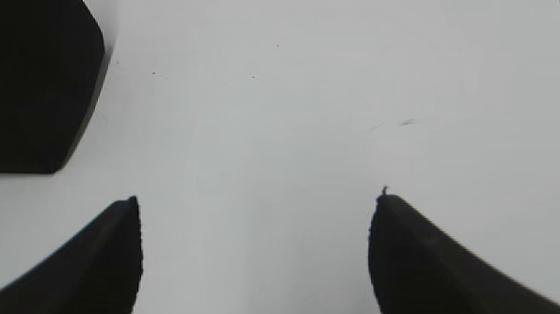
distance camera to the bag located at (15, 52): 328 millimeters
the bag located at (15, 52) offset left or right: Left by 165 millimeters
